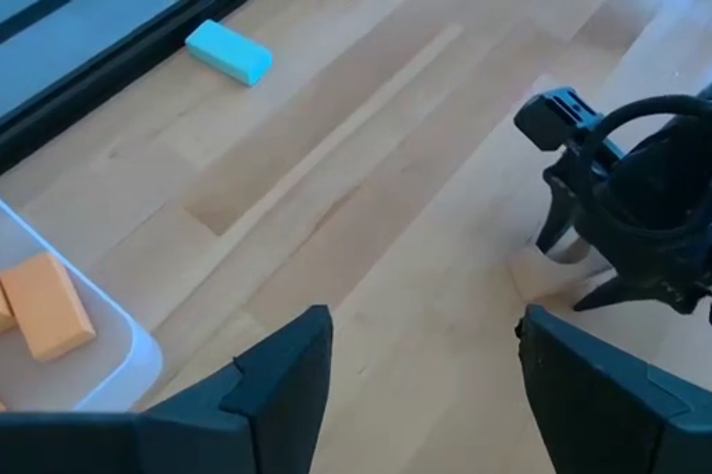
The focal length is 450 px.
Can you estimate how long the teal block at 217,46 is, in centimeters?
6.4 centimeters, roughly.
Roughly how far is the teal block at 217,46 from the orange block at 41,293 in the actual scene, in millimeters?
Looks like 222 millimeters.
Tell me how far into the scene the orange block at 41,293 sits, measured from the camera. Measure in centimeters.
25.9 centimeters or so.
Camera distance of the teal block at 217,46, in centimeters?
35.5 centimeters, roughly.
